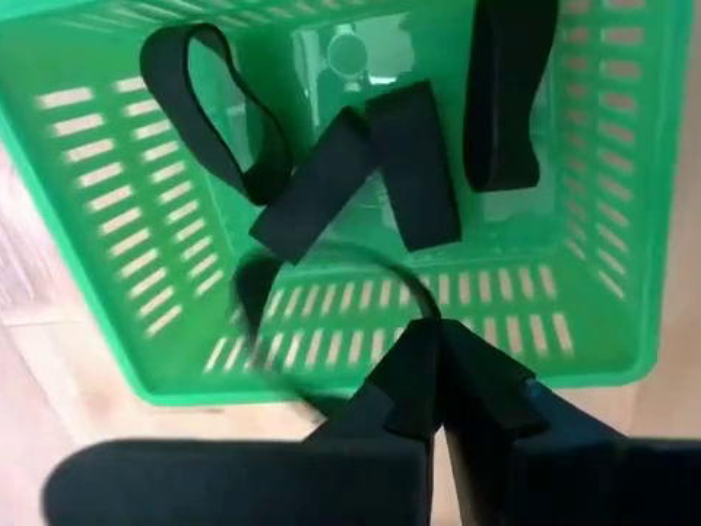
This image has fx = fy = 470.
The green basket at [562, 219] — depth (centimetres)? 15.1 cm
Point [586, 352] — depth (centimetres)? 12.6 cm
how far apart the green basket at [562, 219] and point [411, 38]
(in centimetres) 7.5 cm
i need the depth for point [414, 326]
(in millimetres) 103 mm
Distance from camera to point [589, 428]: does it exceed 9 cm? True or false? false
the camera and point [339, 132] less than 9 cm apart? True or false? false
